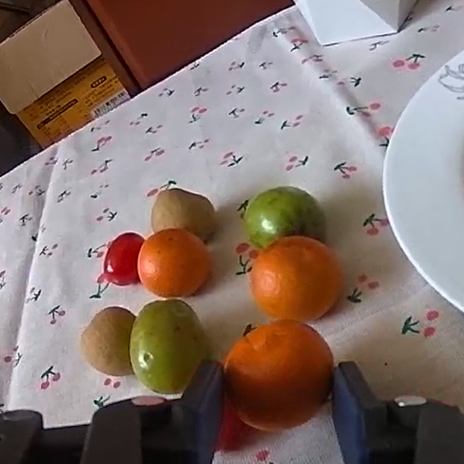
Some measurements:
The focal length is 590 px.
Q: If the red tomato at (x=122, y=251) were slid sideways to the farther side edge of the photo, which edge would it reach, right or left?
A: right
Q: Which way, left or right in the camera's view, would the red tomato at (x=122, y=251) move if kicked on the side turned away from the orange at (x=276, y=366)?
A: right
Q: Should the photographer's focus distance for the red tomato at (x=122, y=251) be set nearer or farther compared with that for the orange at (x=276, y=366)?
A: farther
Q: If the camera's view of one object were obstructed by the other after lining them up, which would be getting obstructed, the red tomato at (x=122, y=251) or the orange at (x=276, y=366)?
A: the red tomato
